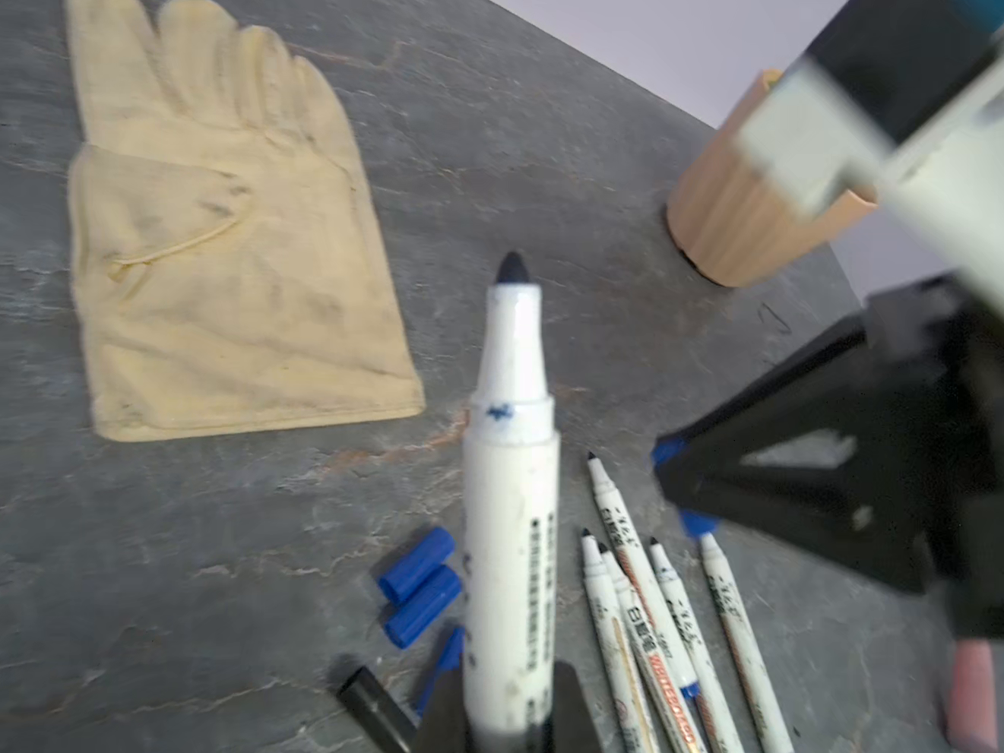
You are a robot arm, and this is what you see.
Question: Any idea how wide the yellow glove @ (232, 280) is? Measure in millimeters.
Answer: 138mm

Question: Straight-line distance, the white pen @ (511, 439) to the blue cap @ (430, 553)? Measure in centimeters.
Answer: 17.0cm

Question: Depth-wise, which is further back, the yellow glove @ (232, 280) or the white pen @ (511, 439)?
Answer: the yellow glove

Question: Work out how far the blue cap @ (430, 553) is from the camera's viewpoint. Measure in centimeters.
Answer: 22.0cm

